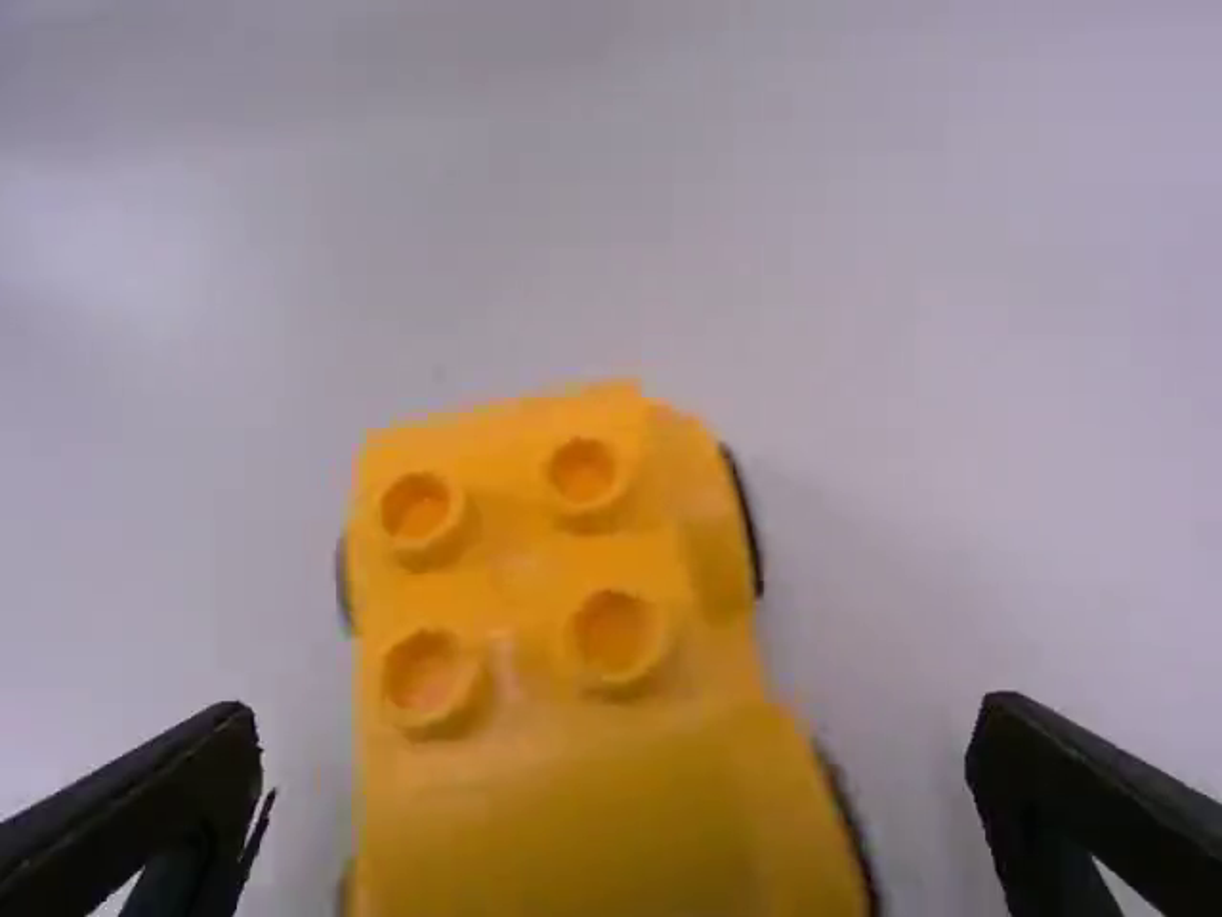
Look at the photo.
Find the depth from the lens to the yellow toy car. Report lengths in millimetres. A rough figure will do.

68

